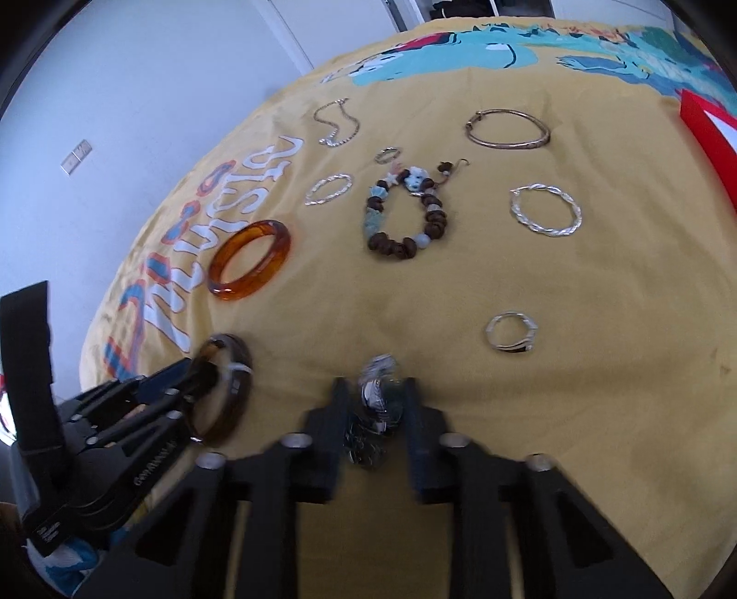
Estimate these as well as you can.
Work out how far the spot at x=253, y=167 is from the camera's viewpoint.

As far as I can tell, the spot at x=253, y=167 is 300 millimeters from the camera.

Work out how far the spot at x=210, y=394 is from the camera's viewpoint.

As far as I can tell, the spot at x=210, y=394 is 146 millimeters from the camera.

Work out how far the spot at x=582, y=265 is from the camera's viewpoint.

As far as I can tell, the spot at x=582, y=265 is 102 millimeters from the camera.

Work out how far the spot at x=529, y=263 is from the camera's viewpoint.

As far as I can tell, the spot at x=529, y=263 is 114 millimeters from the camera.

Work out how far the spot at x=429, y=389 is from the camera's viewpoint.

As far as I can tell, the spot at x=429, y=389 is 105 millimeters from the camera.

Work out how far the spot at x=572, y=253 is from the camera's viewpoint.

As far as I can tell, the spot at x=572, y=253 is 107 millimeters from the camera.

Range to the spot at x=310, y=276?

The distance from the camera to the spot at x=310, y=276 comes out to 161 millimeters.

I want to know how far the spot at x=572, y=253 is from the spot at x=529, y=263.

Between the spot at x=572, y=253 and the spot at x=529, y=263, the distance is 24 millimeters.

